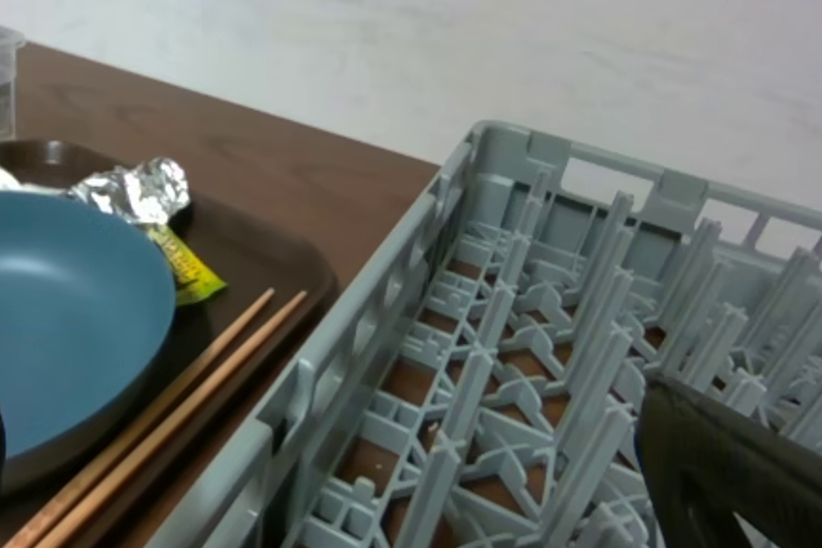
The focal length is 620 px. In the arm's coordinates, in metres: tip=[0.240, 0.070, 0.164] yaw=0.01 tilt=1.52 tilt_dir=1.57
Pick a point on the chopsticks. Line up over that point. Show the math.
Chopsticks: at (187, 411)
Where the gripper would land: below the picture
Offset right in the picture: about -0.048 m
Offset up in the picture: about 0.154 m
Picture right, in the arm's axes = (cos(yaw), sin(yaw)) = (cos(0.01), sin(0.01)) = (1.000, 0.010)
Picture up, in the arm's axes = (-sin(yaw), cos(yaw)) = (-0.010, 1.000)
Move = offset right * picture right + offset up * picture up = -0.048 * (1.000, 0.010) + 0.154 * (-0.010, 1.000) = (-0.050, 0.154) m
Goal = tip + move = (0.240, 0.070) + (-0.050, 0.154) = (0.190, 0.224) m
Length of the move = sqrt((-0.050)^2 + 0.154^2) = 0.162 m
Lined up before the move (within 0.02 m)? 0.162 >= 0.02, so no
